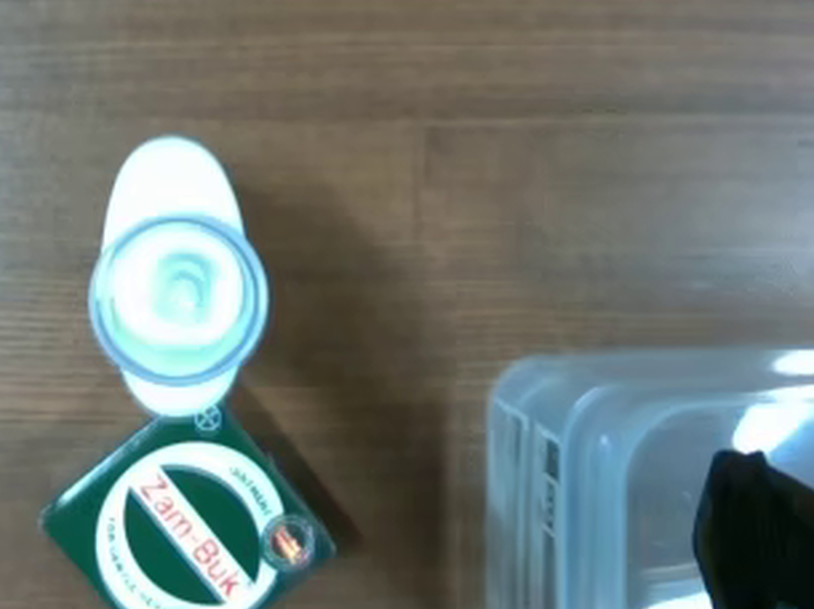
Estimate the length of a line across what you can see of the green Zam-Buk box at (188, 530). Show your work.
Physical size: about 6.2 cm
Opposite edges: (105, 599), (270, 464)
Size in the image = sqrt((270 - 105)^2 + (599 - 464)^2) = 213 px
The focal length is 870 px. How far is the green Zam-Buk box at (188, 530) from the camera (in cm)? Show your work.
Depth = focal length * physical size / size in the image = 870 * 6.2 / 213 = 25.3 cm
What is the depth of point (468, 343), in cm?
29.3
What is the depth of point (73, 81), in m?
0.281
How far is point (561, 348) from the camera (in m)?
0.297
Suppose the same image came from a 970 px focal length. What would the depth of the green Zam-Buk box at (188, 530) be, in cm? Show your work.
Depth = focal length * physical size / size in the image = 970 * 6.2 / 213 = 28.2 cm
